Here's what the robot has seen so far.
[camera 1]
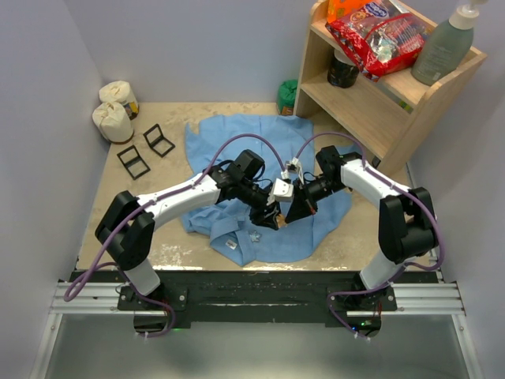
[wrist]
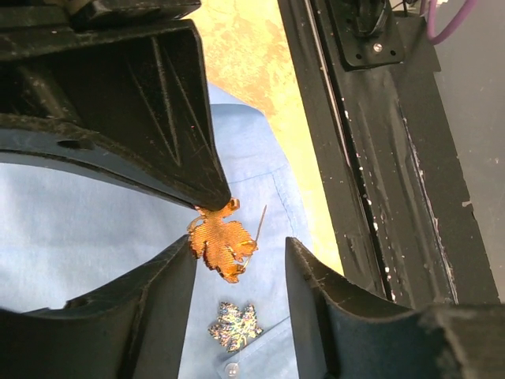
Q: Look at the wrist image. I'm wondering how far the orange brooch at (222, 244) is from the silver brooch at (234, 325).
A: About 13.7 cm, straight-line.
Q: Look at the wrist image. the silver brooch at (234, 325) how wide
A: The silver brooch at (234, 325): about 4.0 cm.
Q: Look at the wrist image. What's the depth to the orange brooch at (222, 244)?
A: Roughly 14.4 cm.
